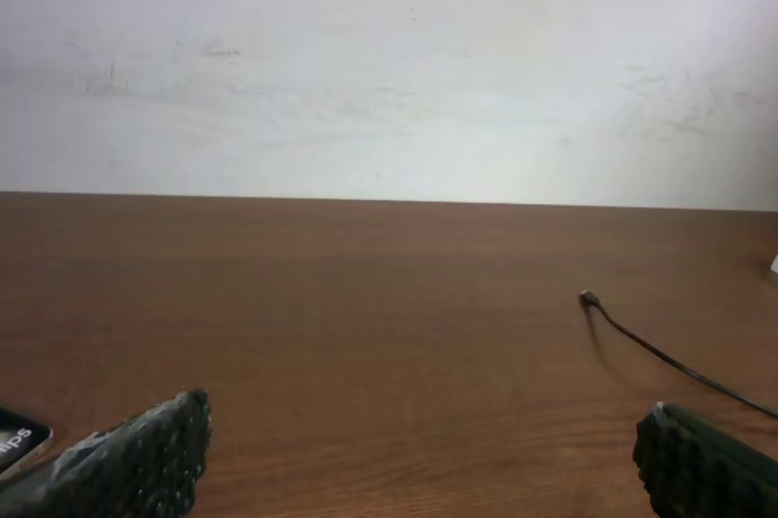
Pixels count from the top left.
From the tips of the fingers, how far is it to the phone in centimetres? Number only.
29.2
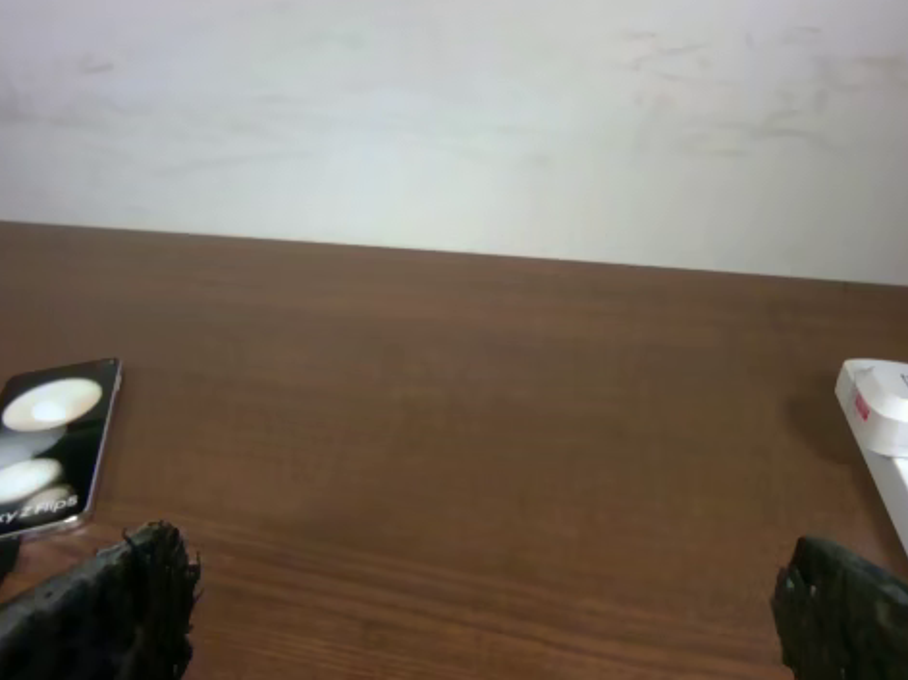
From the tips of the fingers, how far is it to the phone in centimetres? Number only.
35.4
